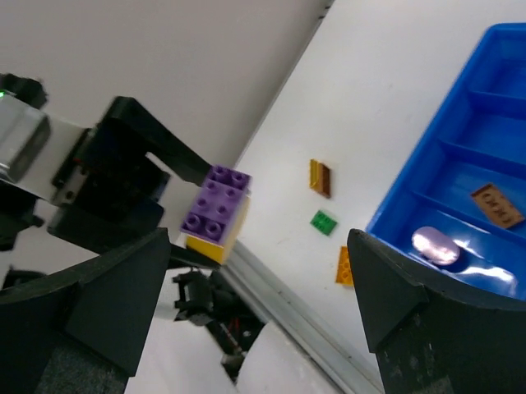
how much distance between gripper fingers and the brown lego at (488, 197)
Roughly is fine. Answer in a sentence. It's 0.42 m.
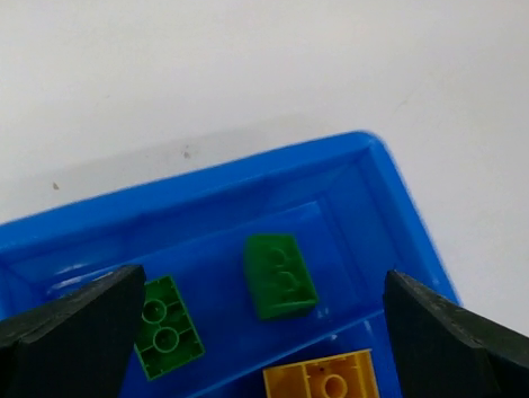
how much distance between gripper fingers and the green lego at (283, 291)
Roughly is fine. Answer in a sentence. It's 0.10 m.
